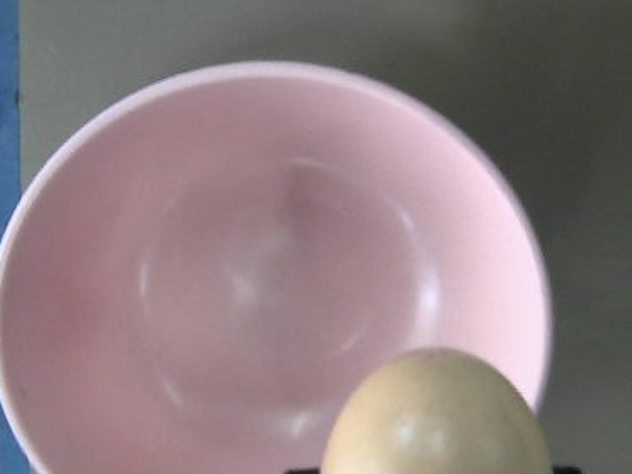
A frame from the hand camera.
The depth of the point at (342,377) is 24 cm.
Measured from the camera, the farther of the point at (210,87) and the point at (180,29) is the point at (180,29).
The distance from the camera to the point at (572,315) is 24 cm.
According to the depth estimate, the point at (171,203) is 22 cm from the camera.
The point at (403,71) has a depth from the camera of 22 cm.
